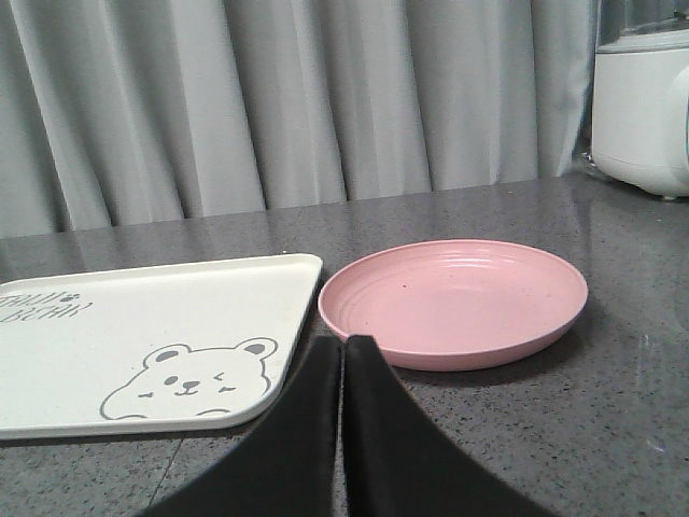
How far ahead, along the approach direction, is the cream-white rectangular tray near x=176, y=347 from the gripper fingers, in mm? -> The cream-white rectangular tray near x=176, y=347: 269 millimetres.
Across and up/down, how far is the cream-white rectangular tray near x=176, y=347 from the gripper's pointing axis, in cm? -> The gripper should go 13 centimetres to the left and 16 centimetres down.
